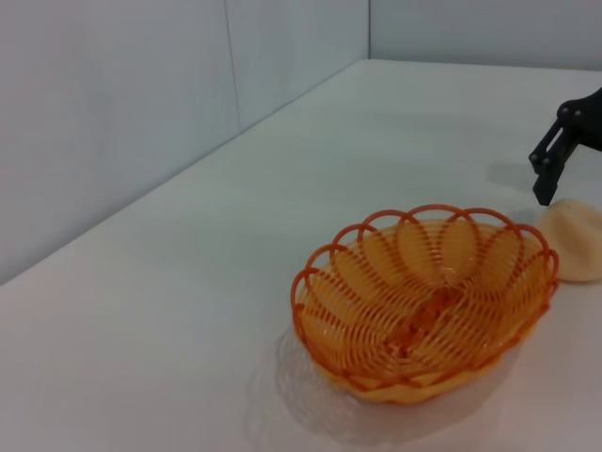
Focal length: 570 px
Need depth of the spot at (99, 155) from the camera. No need to be exact. Use a full sentence.
The camera's distance to the spot at (99, 155) comes out to 49 centimetres.
How far away from the viewer does the spot at (259, 270) sit? No need to be exact. Use a full sentence.
From where the picture was taken, the spot at (259, 270) is about 43 centimetres away.
The spot at (112, 435) vs the spot at (17, 264), which is nearer the lens? Use a full sentence.
Between the spot at (112, 435) and the spot at (17, 264), the one that comes first in depth is the spot at (112, 435).
What's the camera's distance to the spot at (168, 362)? No need to be exact. Use a full sentence.
In this image, the depth of the spot at (168, 362) is roughly 35 centimetres.
Which is at a greater distance from the camera, the spot at (315, 72) or the spot at (255, 154)? Use a full sentence.
Depth comparison of the spot at (315, 72) and the spot at (255, 154): the farther is the spot at (315, 72).
Give me the direct distance from the spot at (17, 264) to the spot at (99, 155). No need to be exact. Use a full sentence.
As the crow flies, the spot at (17, 264) to the spot at (99, 155) is 11 centimetres.
